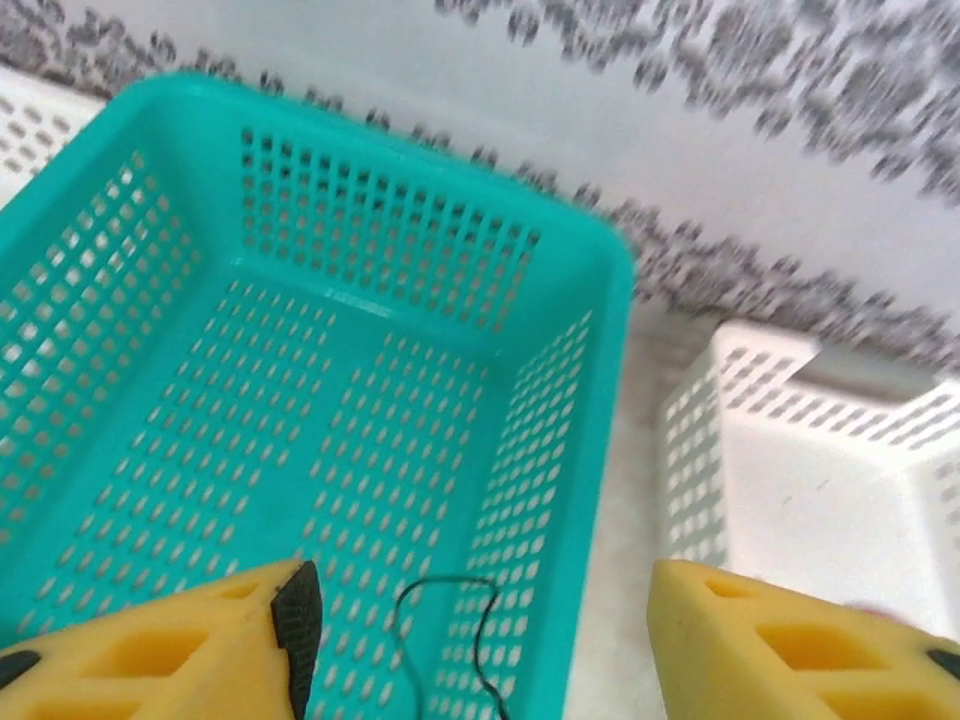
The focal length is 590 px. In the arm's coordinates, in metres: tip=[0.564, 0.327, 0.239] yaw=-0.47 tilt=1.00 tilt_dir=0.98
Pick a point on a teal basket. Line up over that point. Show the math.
Teal basket: at (297, 333)
Going straight down, the gripper lands at: (391, 675)
Error right in the picture ≈ -0.070 m
Error up in the picture ≈ 0.179 m
Picture right, in the arm's axes = (cos(yaw), sin(yaw)) = (cos(-0.47), sin(-0.47)) = (0.892, -0.453)
Picture up, in the arm's axes = (-sin(yaw), cos(yaw)) = (0.453, 0.892)
Move = error right × picture right + error up × picture up = -0.070 × (0.892, -0.453) + 0.179 × (0.453, 0.892) = (0.019, 0.191) m
Goal = tip + move = (0.564, 0.327) + (0.019, 0.191) = (0.583, 0.518) m
Distance to move = √(0.019² + 0.191²) = 0.192 m
Lined up to begin with (within 0.02 m)? 0.192 ≥ 0.02, so no
